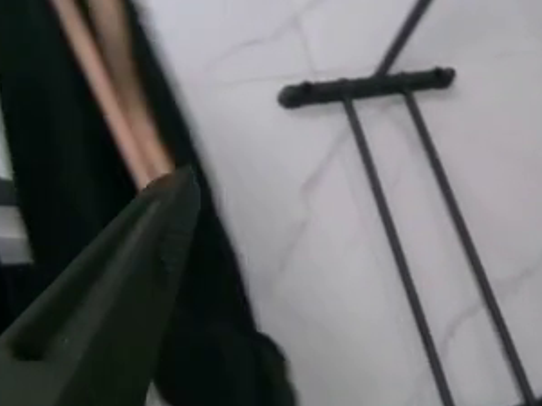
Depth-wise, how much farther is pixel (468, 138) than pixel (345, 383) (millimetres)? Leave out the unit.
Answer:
207
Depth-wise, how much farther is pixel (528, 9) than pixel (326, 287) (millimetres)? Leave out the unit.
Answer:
325
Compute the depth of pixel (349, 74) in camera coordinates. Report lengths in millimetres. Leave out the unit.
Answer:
1215
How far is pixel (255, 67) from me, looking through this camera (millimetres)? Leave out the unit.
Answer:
1177
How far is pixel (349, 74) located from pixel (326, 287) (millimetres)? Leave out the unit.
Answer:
454
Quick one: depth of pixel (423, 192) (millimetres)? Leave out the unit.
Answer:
1154
